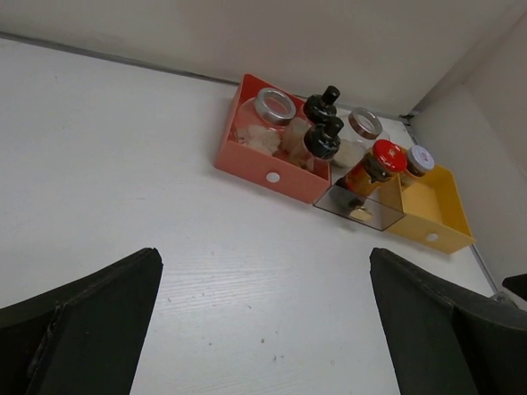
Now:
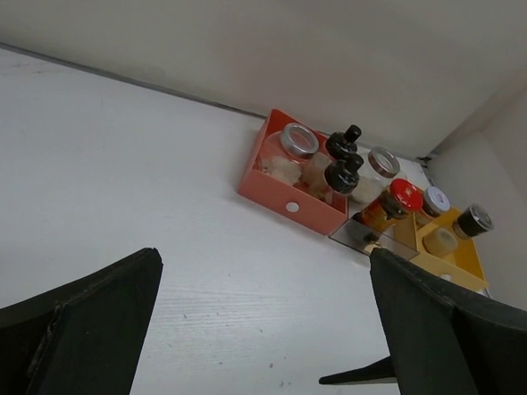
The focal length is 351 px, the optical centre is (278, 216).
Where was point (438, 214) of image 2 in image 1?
[422, 174]
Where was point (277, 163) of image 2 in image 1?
[254, 132]
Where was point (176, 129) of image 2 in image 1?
[142, 103]
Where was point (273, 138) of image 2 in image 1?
[248, 106]
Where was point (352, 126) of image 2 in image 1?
[329, 87]
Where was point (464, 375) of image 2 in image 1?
on the gripper
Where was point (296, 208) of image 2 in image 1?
[277, 178]
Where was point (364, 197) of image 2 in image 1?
[347, 161]
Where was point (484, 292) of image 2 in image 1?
[472, 249]
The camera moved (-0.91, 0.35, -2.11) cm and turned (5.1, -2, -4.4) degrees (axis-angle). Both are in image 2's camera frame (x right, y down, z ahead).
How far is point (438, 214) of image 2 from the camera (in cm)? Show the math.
Match in image 1: (422, 174)
Lens distortion: small
With the camera's turn undone = (422, 174) rotated by (-5.1, 2, 4.4) degrees = (437, 217)
Disparity in y = 217 - 214 = 3 px, too small to triangulate
Depth by eye: about 71.3 cm
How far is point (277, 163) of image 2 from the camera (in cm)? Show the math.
Match in image 1: (254, 132)
Lens distortion: small
With the camera's turn undone = (254, 132) rotated by (-5.1, 2, 4.4) degrees = (272, 163)
Disparity in x = 272 - 277 = -5 px, too small to triangulate
Depth by eye: about 59.6 cm
